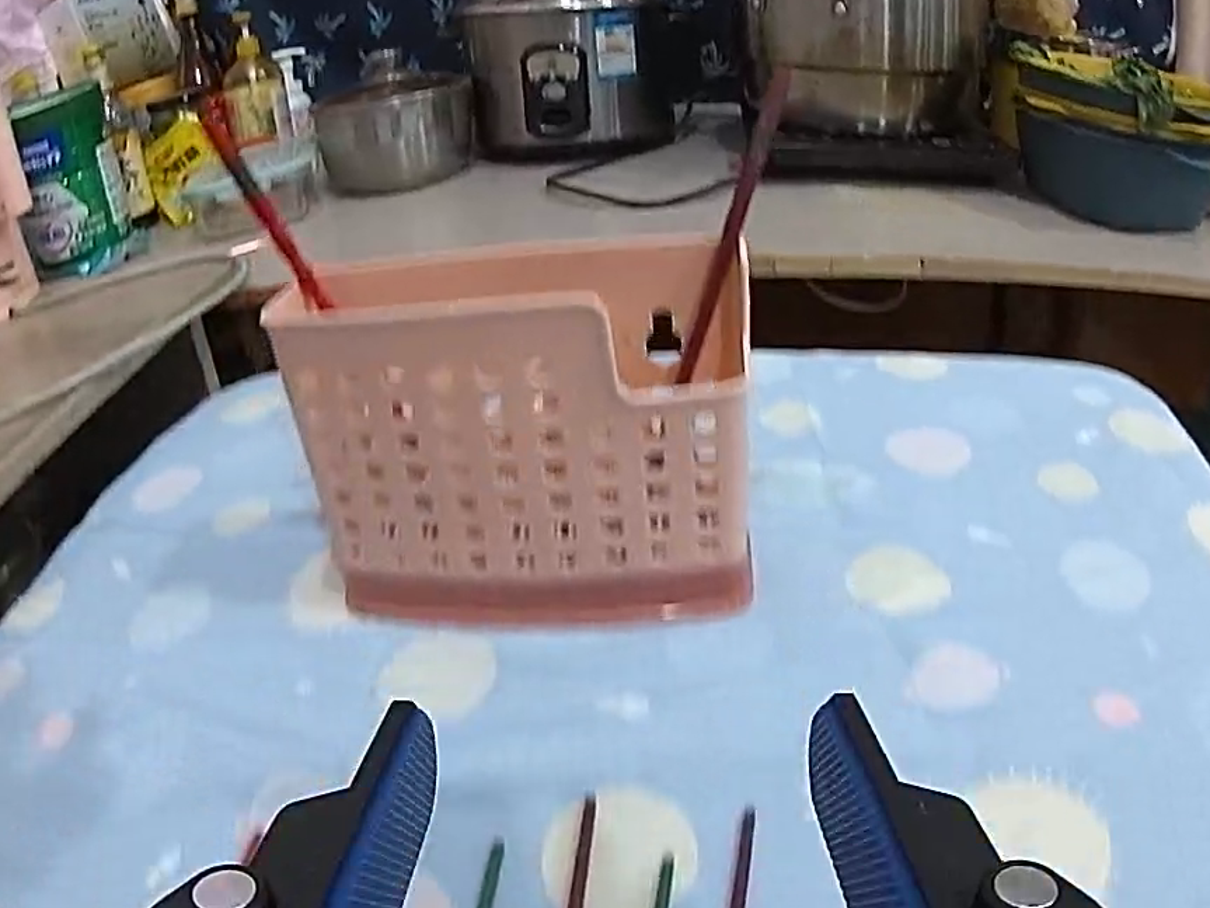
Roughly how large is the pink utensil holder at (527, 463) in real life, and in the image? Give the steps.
True span: about 18.0 cm
Edge pixels: (301, 445), (747, 425)
Apparent span = sqrt((747 - 301)^2 + (445 - 425)^2) = 446 px
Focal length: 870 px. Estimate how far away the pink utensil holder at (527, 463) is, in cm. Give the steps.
Depth = focal length * true span / apparent span = 870 * 18.0 / 446 = 35.1 cm
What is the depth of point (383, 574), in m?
0.374
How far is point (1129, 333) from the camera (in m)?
0.748
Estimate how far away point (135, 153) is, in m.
0.874
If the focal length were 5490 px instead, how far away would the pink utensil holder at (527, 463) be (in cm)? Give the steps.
Depth = focal length * true span / apparent span = 5490 * 18.0 / 446 = 221.6 cm
